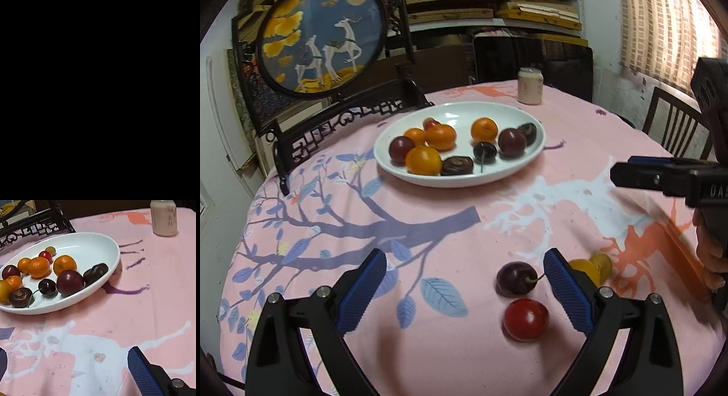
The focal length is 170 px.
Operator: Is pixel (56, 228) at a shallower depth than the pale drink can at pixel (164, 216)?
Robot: nope
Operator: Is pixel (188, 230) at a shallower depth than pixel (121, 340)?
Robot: nope
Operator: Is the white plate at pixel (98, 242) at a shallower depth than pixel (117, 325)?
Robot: nope
